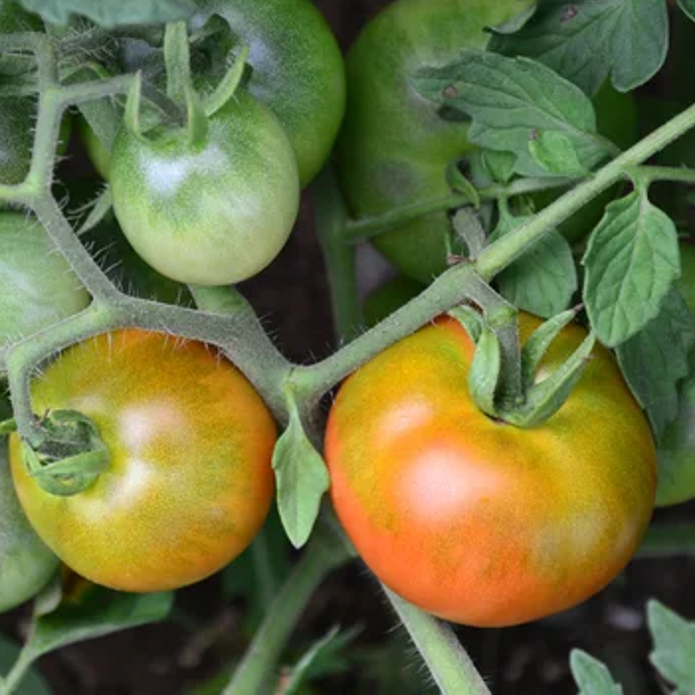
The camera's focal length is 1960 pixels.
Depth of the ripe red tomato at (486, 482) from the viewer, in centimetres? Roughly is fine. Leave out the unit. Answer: 42
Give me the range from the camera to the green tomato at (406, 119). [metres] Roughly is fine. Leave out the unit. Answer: 0.49
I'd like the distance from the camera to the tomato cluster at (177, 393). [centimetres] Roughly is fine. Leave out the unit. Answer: 45
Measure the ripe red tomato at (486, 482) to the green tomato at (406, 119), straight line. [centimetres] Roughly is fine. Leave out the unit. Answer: 11
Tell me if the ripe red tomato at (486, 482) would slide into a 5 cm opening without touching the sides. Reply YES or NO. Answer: NO
